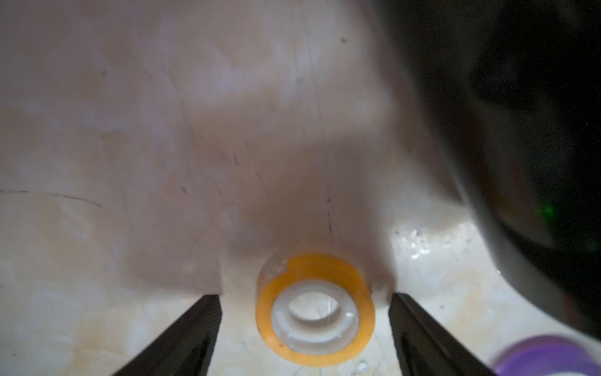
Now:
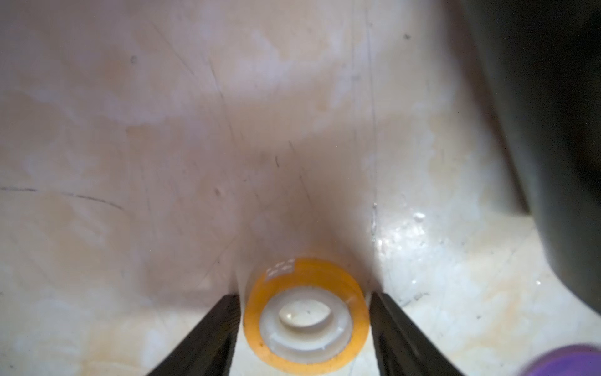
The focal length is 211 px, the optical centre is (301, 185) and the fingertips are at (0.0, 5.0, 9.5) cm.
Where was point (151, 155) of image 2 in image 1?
[124, 157]
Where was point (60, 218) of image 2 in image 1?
[50, 217]
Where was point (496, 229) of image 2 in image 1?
[449, 219]
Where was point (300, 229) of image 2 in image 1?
[261, 222]
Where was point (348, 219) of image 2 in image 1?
[306, 212]
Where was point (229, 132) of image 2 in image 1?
[191, 135]
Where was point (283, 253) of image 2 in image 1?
[248, 245]
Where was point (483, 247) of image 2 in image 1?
[439, 237]
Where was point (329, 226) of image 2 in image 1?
[288, 218]
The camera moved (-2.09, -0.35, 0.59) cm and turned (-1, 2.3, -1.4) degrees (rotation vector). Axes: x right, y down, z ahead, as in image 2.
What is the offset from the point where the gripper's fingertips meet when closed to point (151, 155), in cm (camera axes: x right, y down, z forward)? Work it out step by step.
In image 1: (124, 157)
Lens distortion: small
Without the rotation = (124, 157) rotated by (1, -2.3, 1.4) degrees = (109, 148)
Disparity in x = 109 - 151 = -42 px
Pixels from centre = 109 - 301 = -192 px
Depth = (focal length * move right - pixels from centre * move ahead) / disparity = (211 * (-2.09) - (-192) * 0.59) / (-42) = (-440.99 - (-113.28)) / (-42) = -327.71 / (-42) = 7.8 cm
Right of the camera = (x - centre x) * depth / focal length = (151 - 301) * 7.8 / 211 = -5.5 cm
Down from the camera = (y - centre y) * depth / focal length = (155 - 185) * 7.8 / 211 = -1.1 cm
From the fingertips = (right, down, depth) - fingertips = (-5.5, -1.1, 7.8) - (0.0, 5.0, 9.5) = (-5.5, -6.1, -1.7) cm
Is that point where the fingertips would close? no
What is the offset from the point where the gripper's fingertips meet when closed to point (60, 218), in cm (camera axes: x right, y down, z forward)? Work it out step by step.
In image 1: (50, 217)
Lens distortion: small
Without the rotation = (50, 217) rotated by (1, -2.3, 1.4) degrees = (28, 208)
Disparity in x = 28 - 60 = -32 px
Pixels from centre = 28 - 301 = -273 px
Depth = (focal length * move right - pixels from centre * move ahead) / disparity = (211 * (-2.09) - (-273) * 0.59) / (-32) = (-440.99 - (-161.07)) / (-32) = -279.92 / (-32) = 8.7 cm
Right of the camera = (x - centre x) * depth / focal length = (60 - 301) * 8.7 / 211 = -9.9 cm
Down from the camera = (y - centre y) * depth / focal length = (218 - 185) * 8.7 / 211 = 1.4 cm
From the fingertips = (right, down, depth) - fingertips = (-9.9, 1.4, 8.7) - (0.0, 5.0, 9.5) = (-9.9, -3.6, -0.8) cm
Is that point where the fingertips would close? no
